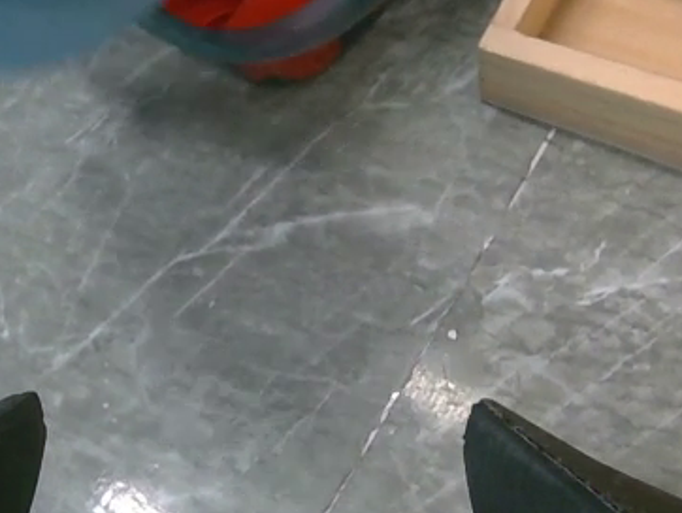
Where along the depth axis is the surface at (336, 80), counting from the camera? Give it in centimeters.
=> roughly 48.1 centimeters
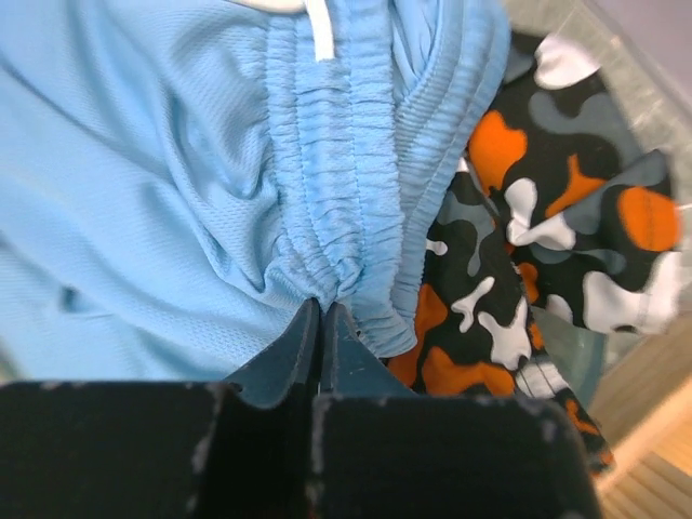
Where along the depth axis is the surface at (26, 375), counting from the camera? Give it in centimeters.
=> roughly 17.2 centimeters
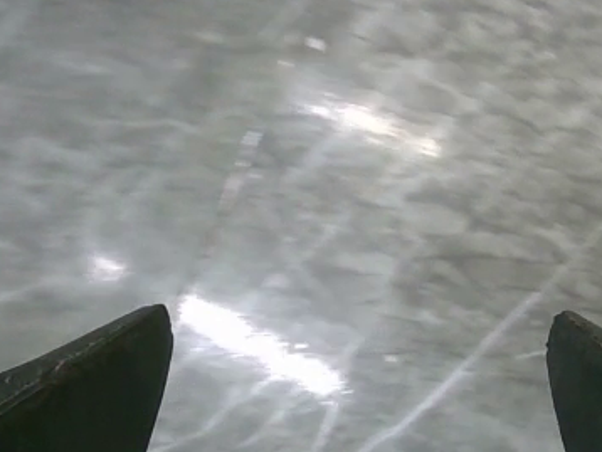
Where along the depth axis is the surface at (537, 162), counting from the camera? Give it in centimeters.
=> roughly 25.6 centimeters
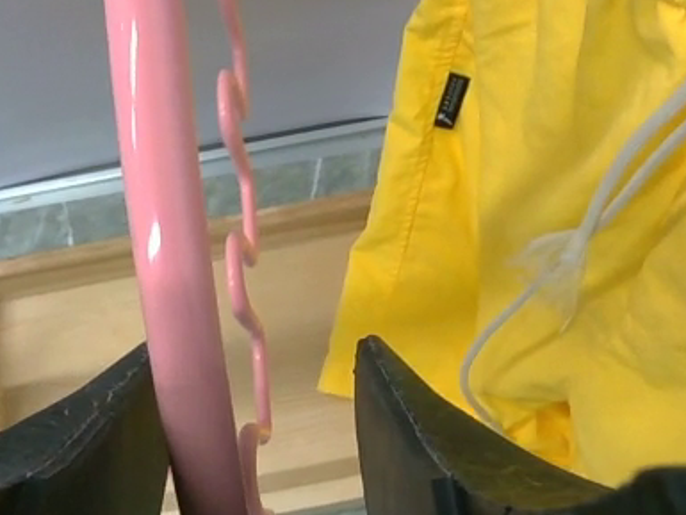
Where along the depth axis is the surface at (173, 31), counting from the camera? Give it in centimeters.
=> roughly 9.9 centimeters
